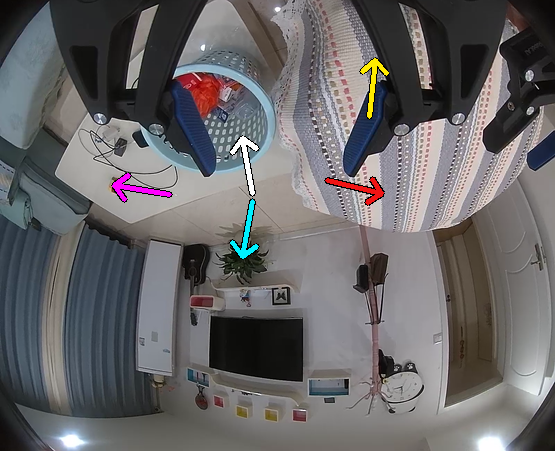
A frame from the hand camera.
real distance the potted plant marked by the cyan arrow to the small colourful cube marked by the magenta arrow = 139.4 centimetres
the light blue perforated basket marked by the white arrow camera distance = 46.5 centimetres
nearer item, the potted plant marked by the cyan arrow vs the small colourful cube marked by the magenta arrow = the small colourful cube
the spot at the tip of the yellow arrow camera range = 17.0 centimetres
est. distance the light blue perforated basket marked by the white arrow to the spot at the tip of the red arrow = 33.0 centimetres
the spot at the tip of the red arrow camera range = 39.0 centimetres
